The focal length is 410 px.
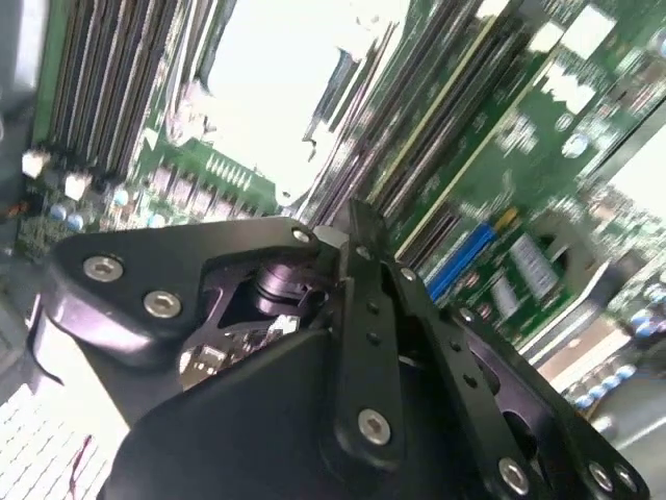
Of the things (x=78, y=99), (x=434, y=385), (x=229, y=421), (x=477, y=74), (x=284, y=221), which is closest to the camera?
(x=229, y=421)

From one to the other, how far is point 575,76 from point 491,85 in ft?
0.10

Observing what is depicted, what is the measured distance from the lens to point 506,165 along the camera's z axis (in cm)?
17.5

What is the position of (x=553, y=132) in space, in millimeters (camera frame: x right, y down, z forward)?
(90, -47, 167)

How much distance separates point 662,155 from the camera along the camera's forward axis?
0.525ft

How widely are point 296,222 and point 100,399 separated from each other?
7.3cm

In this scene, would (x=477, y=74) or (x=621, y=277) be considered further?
(x=477, y=74)

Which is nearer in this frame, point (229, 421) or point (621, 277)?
point (229, 421)

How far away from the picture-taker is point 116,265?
0.243 feet

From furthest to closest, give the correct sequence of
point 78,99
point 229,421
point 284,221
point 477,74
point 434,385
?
point 78,99 > point 477,74 > point 284,221 > point 434,385 > point 229,421

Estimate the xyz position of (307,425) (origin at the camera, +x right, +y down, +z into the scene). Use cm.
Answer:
(-0.4, 2.9, 6.6)

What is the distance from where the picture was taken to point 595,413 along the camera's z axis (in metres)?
0.23

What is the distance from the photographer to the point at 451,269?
0.20 metres

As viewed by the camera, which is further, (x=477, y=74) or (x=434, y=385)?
(x=477, y=74)

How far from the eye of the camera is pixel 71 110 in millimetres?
183

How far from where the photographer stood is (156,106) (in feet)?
0.59

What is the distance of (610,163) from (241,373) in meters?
0.17

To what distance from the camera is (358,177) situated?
0.604 ft

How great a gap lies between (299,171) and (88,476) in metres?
0.15

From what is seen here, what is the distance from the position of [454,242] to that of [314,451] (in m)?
0.15

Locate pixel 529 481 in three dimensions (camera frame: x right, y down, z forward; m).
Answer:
(0.032, 0.038, 0.066)

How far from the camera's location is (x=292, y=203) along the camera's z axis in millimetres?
195

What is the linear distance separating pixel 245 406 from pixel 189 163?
15.0 cm
